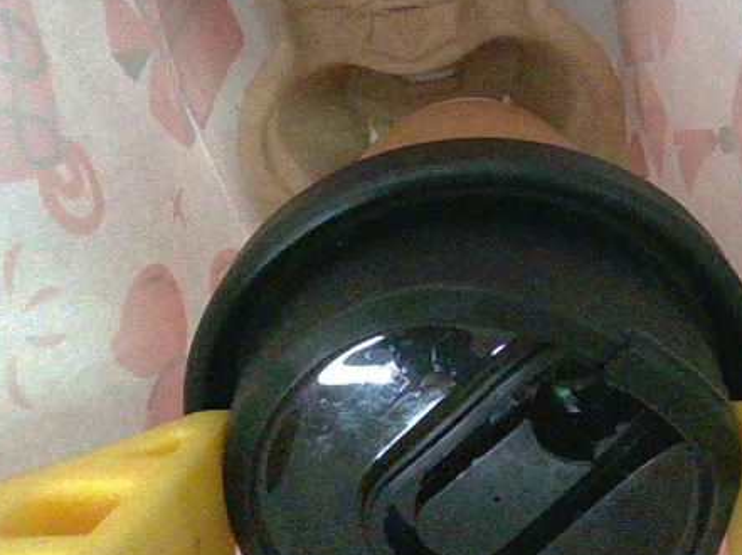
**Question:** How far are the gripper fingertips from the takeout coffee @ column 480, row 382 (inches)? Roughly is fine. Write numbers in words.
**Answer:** One inch

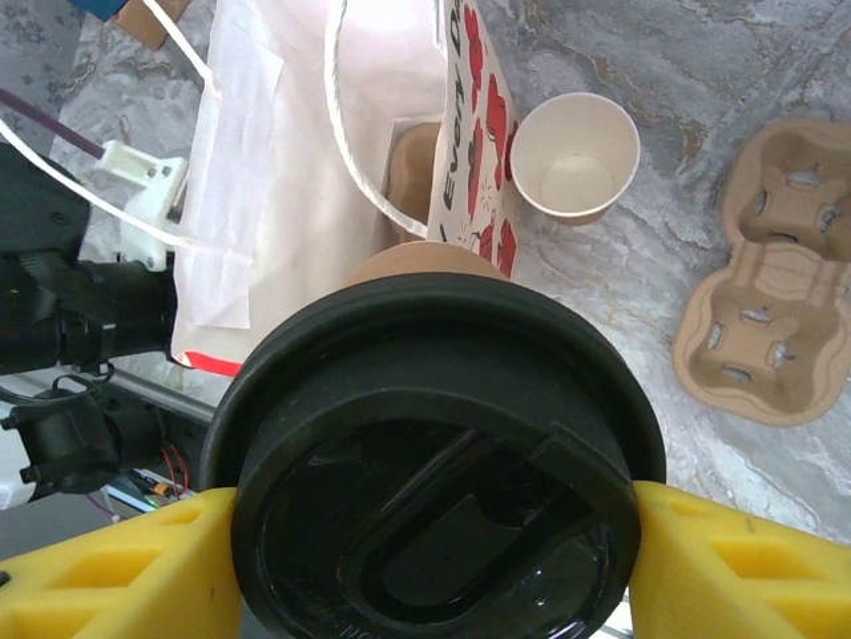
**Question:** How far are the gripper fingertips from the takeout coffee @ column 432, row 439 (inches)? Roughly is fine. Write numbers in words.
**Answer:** One inch

